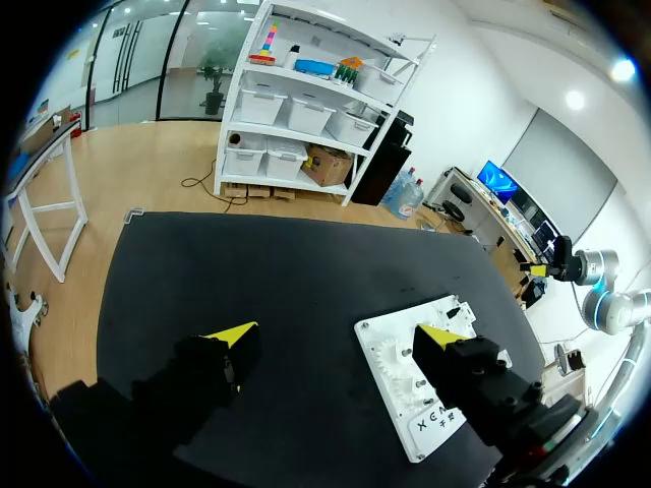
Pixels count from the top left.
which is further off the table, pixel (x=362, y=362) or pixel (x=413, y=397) pixel (x=413, y=397)
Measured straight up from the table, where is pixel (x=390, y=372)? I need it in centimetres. 1.7
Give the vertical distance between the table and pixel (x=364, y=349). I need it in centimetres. 0.0
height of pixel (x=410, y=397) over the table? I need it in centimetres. 2.3
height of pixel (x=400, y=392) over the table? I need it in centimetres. 1.6
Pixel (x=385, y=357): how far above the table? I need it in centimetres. 2.1
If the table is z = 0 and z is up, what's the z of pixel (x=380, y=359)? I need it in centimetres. 1.6
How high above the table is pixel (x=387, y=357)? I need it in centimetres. 2.3
